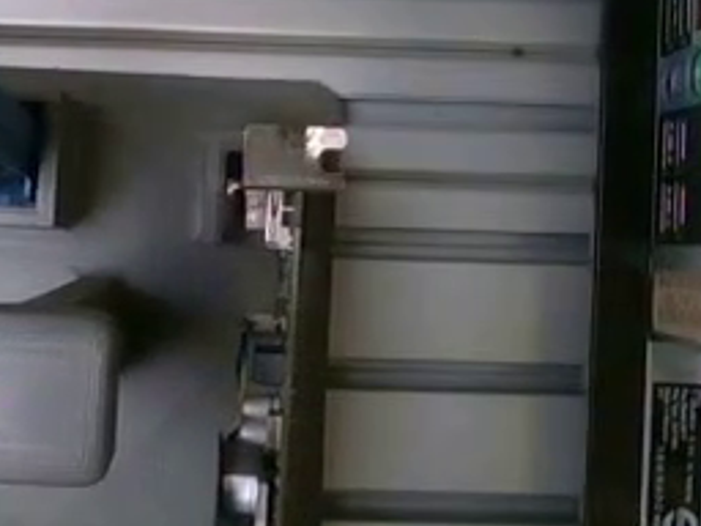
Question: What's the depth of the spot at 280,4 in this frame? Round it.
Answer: 33 centimeters

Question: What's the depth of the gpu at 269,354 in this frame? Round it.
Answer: 26 centimeters

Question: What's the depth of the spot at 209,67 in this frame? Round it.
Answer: 32 centimeters

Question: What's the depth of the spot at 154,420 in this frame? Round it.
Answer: 32 centimeters

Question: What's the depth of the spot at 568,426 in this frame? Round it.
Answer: 34 centimeters

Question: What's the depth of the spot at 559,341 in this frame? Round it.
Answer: 34 centimeters

